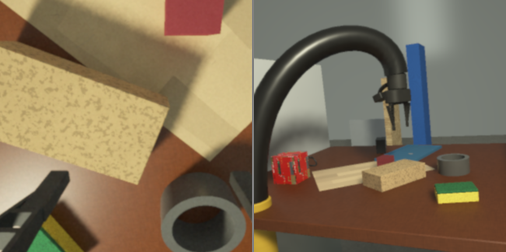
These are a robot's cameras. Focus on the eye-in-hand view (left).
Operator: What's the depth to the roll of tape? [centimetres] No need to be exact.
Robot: The roll of tape sits about 30 cm away.
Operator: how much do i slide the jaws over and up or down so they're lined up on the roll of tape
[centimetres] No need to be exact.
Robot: It needs 8 cm right and 18 cm down.
